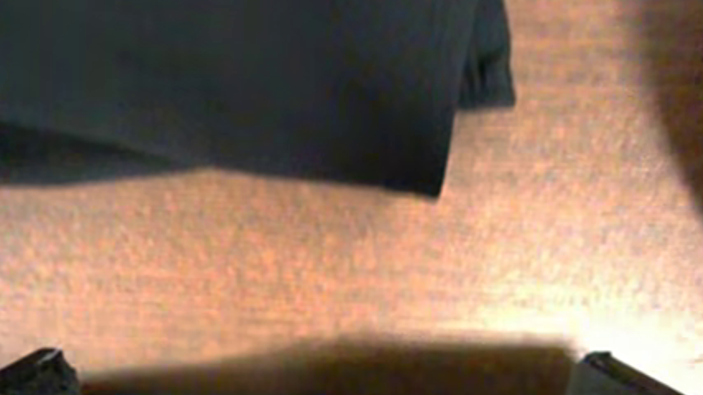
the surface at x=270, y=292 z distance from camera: 155 millimetres
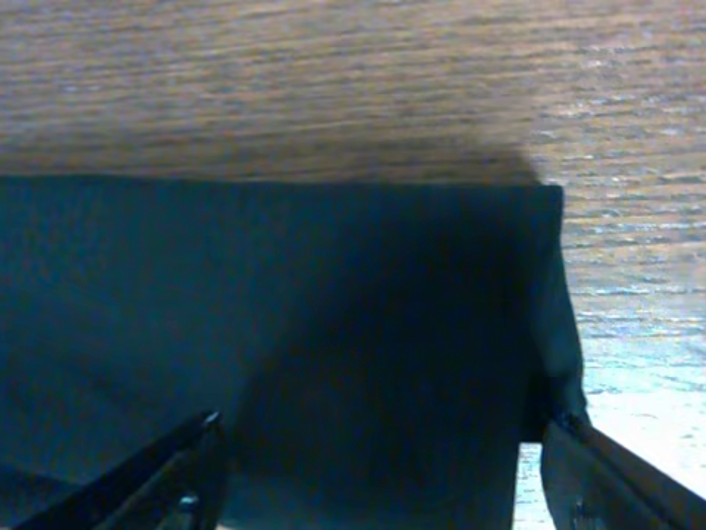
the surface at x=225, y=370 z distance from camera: 110 millimetres
